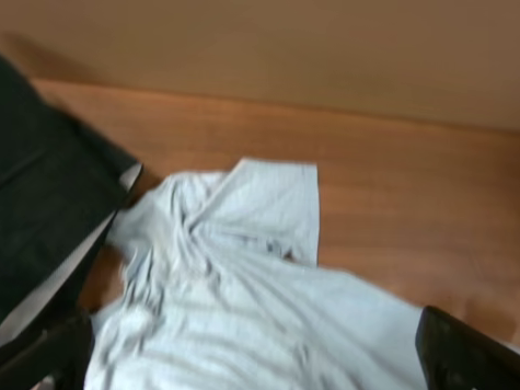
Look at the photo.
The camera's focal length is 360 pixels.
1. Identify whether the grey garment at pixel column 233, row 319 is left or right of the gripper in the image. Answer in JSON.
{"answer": "left"}
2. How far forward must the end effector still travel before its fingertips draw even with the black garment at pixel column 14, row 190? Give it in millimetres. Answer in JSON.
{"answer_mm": 237}
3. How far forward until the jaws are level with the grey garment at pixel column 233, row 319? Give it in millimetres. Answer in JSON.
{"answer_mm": 255}
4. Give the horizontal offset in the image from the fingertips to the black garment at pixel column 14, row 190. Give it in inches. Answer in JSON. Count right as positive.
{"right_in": -9.2}
